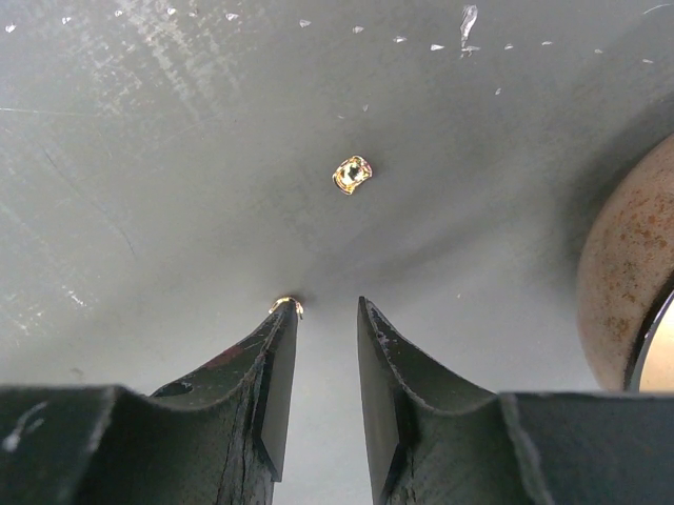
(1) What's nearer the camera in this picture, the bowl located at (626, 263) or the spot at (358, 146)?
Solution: the bowl located at (626, 263)
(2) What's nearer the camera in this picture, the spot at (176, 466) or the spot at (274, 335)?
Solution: the spot at (176, 466)
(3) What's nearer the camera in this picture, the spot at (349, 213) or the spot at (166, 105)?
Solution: the spot at (166, 105)
